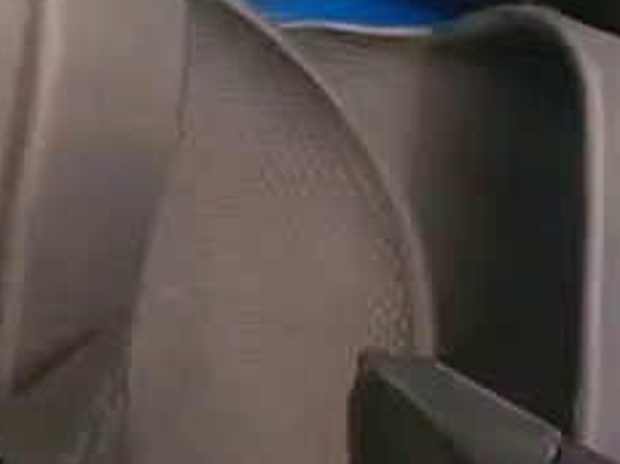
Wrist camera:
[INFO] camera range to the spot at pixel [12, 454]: 6.9 cm
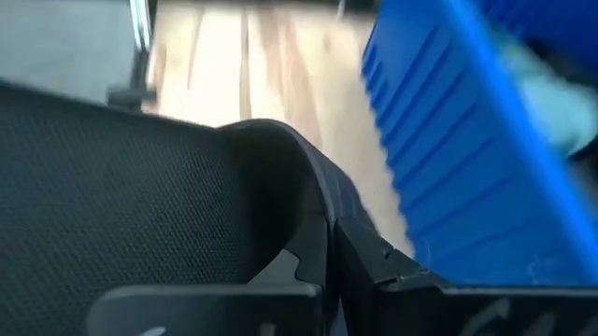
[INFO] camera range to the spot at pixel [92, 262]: 14.1 cm
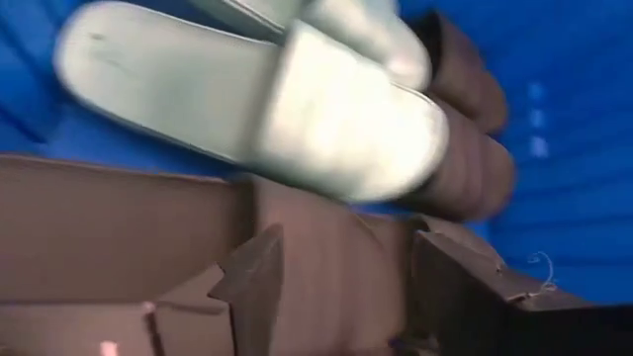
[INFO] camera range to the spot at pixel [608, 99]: 26.4 cm
